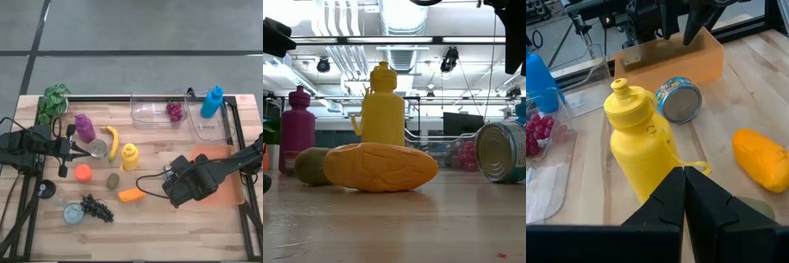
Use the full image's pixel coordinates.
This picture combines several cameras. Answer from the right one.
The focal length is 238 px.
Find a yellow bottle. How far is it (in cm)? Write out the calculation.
Position in the image: (638, 139)
Opposite edges: (613, 153), (668, 122)
Span in the image = sqrt((668 - 613)**2 + (153 - 122)**2) = 63 px
Physical span ~ 6.9 cm
Depth = focal length * physical span / span in the image = 238 * 6.9 / 63 = 26.1 cm
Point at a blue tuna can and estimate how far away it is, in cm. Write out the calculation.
Position in the image: (678, 101)
Opposite edges: (662, 84), (695, 116)
Span in the image = sqrt((695 - 662)**2 + (116 - 84)**2) = 46 px
Physical span ~ 9.0 cm
Depth = focal length * physical span / span in the image = 238 * 9.0 / 46 = 46.6 cm
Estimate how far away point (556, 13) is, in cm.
542.4
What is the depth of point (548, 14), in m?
5.173
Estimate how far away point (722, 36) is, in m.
0.690
